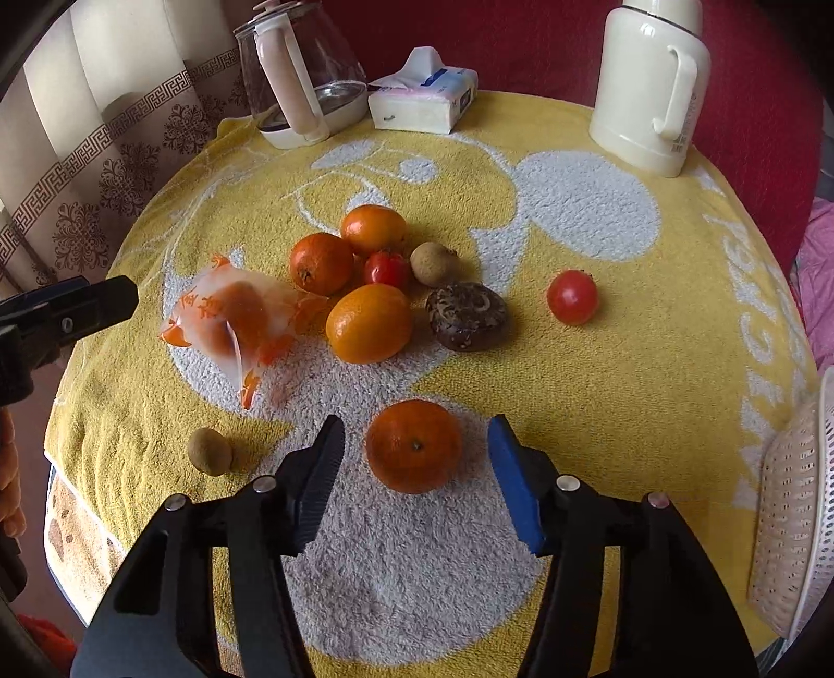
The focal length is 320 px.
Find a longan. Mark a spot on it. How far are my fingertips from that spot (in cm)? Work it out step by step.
Where the fingertips would meet: at (416, 430), depth ≈ 12.9 cm
Longan: at (432, 264), depth ≈ 17.4 cm
Forward = object depth − fingertip depth = 17.4 − 12.9 = 4.5 cm
Right of the fingertips ≈ 0.9 cm
Down from the fingertips ≈ -8.0 cm
Total distance = √(forward² + right² + down²) = √(4.5² + 0.9² + (-8.0)²) = 9.2 cm
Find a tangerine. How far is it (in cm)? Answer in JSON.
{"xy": [414, 452], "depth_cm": 11.6}
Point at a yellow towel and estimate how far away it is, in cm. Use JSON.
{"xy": [522, 376], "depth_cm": 15.8}
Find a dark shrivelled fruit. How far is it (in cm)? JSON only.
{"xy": [466, 314], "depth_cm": 15.1}
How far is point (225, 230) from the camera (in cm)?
25.1
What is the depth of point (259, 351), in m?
0.158
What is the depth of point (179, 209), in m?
0.291
